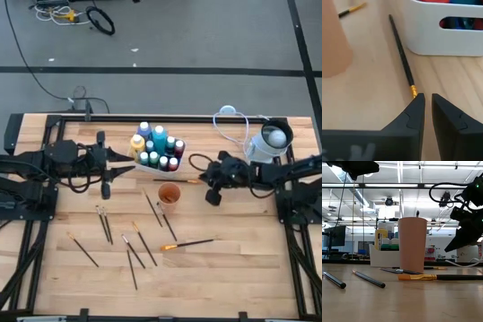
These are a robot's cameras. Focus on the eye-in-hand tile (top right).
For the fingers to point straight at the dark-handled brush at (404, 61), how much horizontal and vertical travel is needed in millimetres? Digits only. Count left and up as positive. +26, +13
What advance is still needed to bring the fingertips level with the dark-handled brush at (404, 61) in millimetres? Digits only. 91
